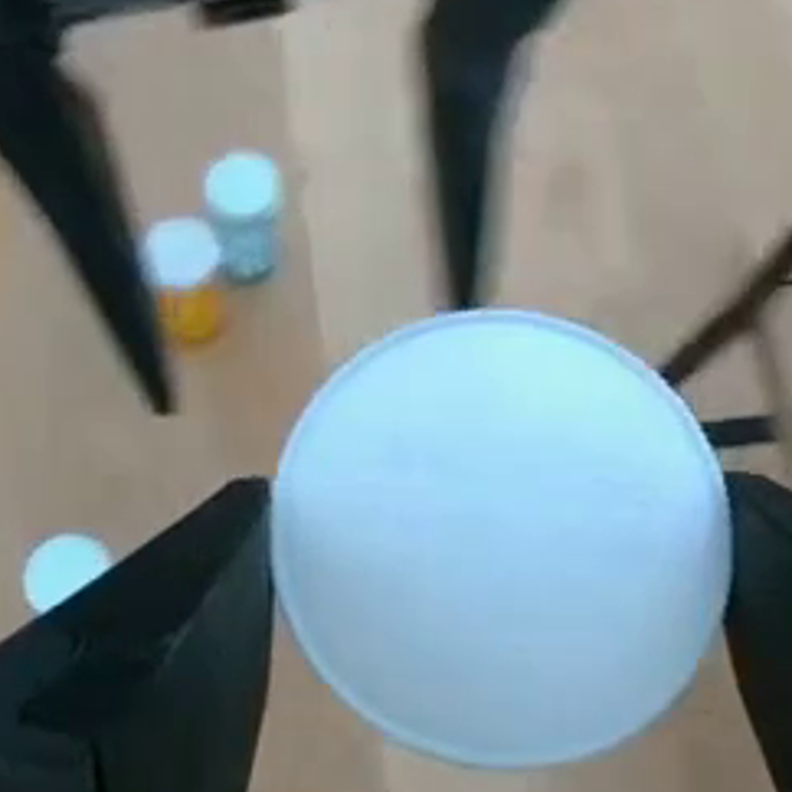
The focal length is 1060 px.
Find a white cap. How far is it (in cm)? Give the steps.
Pixel: (502, 508)
Endpoints: (502, 312), (502, 764)
Size in the image = 764 - 312 = 452 px
Physical size ≈ 4.3 cm
Depth = focal length × physical size / size in the image = 1060 × 4.3 / 452 = 10.1 cm
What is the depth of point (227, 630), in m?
0.083
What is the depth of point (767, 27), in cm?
49.9
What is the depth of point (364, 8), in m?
0.483
